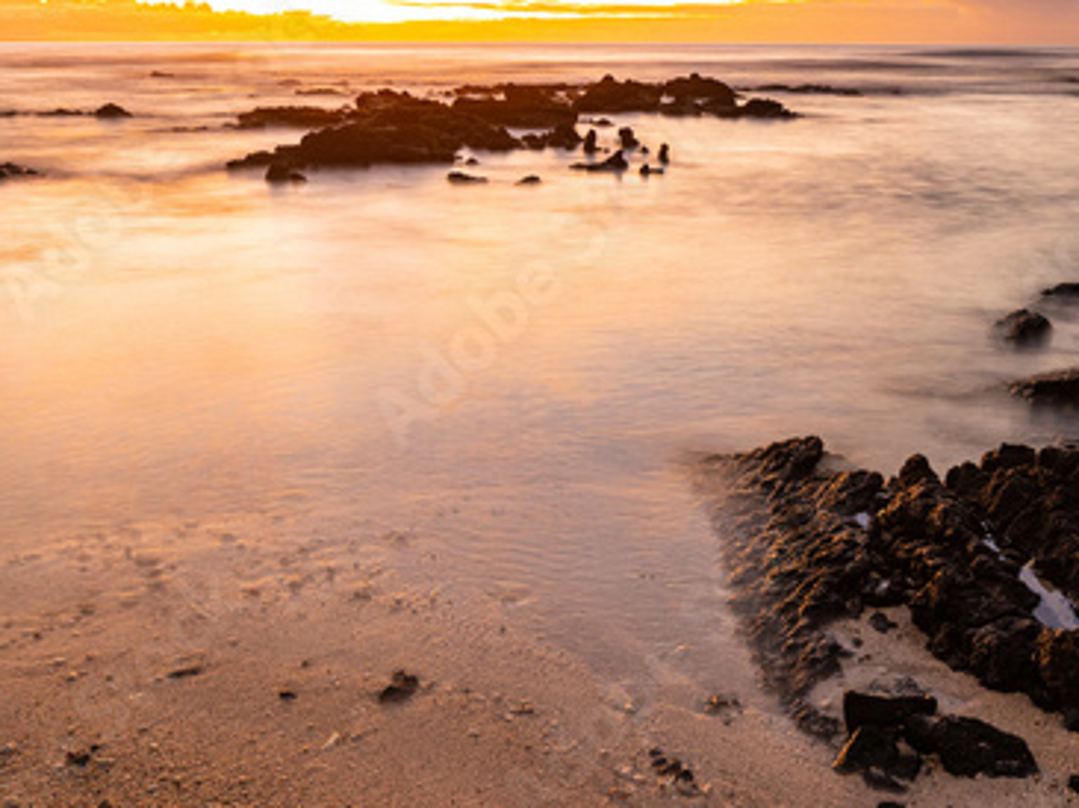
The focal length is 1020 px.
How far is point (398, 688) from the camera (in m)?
7.844
